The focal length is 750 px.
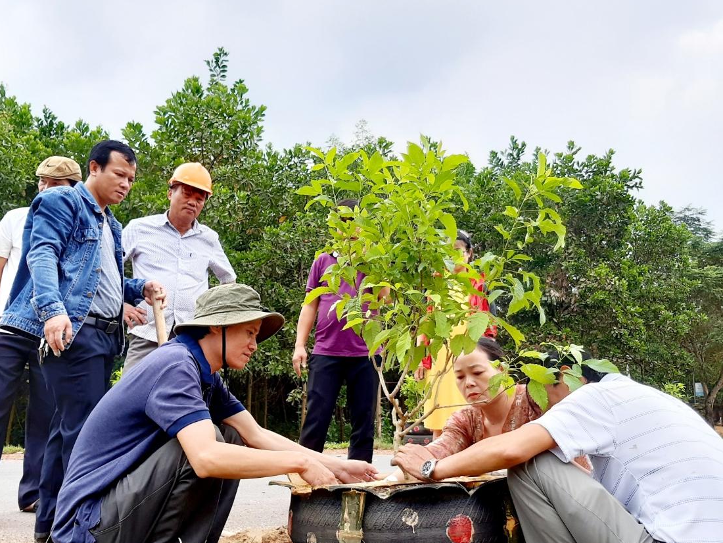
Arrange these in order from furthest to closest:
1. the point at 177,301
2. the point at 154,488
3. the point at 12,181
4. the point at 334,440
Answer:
the point at 334,440 → the point at 12,181 → the point at 177,301 → the point at 154,488

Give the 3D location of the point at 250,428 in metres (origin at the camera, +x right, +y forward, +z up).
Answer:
(-0.48, 3.18, -0.68)

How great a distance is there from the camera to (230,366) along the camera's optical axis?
3.09 metres

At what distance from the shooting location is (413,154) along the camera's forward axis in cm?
266

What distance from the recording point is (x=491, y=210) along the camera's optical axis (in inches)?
774

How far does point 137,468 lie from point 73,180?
2686 mm

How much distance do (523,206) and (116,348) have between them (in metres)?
2.33

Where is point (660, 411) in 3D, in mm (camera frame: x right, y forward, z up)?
(997, 2535, -467)

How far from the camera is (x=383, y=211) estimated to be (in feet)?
8.99

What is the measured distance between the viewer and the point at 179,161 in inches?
601

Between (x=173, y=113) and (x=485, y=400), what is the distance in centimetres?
1360

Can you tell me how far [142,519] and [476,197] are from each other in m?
17.8

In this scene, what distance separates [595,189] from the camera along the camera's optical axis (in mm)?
20013

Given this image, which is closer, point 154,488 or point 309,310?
point 154,488

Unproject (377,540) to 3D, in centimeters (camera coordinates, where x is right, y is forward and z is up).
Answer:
(5, 244, -89)

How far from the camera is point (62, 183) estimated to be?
4653 mm

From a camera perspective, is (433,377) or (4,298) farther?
(4,298)

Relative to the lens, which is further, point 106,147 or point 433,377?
point 106,147

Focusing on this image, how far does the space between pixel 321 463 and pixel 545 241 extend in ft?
53.4

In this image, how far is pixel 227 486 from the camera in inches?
109

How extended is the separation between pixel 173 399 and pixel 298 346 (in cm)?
217

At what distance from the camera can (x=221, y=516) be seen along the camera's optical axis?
280cm

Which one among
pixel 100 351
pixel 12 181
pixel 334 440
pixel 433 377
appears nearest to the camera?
pixel 433 377
